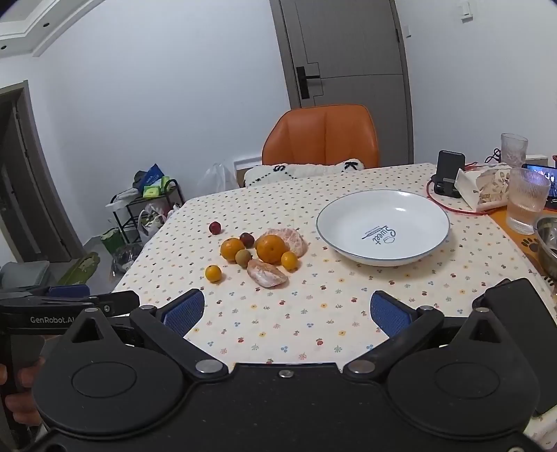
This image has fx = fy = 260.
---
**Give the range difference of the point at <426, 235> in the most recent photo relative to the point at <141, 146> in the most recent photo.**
I'd say -1.484 metres.

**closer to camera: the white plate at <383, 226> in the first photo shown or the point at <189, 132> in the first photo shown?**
That's the white plate at <383, 226> in the first photo shown.

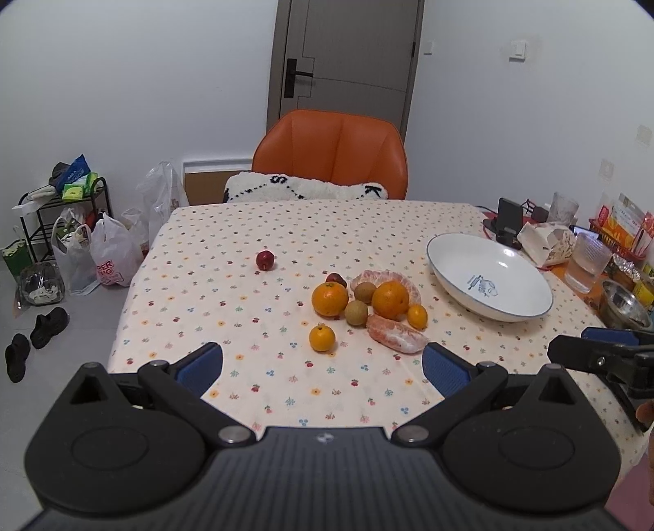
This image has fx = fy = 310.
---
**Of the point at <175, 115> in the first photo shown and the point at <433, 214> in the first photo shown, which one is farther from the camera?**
The point at <175, 115> in the first photo shown sits farther back.

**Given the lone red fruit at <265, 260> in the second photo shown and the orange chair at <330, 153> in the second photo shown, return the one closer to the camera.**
I'd say the lone red fruit.

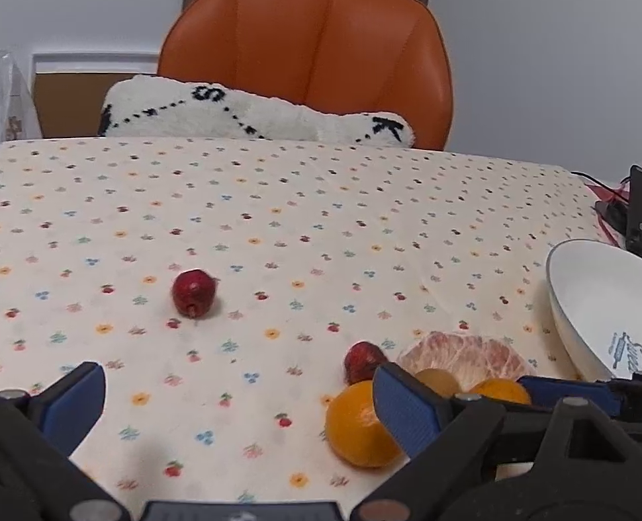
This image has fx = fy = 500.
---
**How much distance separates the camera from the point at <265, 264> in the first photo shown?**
Somewhere near 0.373 metres.

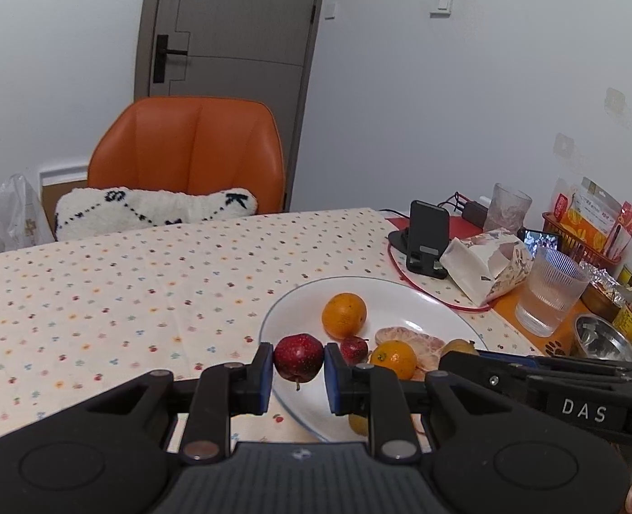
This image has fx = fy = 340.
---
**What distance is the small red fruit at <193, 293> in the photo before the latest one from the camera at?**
That's 0.250 metres.

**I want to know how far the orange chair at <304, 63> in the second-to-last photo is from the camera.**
That's 0.791 metres.

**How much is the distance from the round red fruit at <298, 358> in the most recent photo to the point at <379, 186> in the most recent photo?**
1.250 metres

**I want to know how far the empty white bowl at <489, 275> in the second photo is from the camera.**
It's about 0.435 metres away.

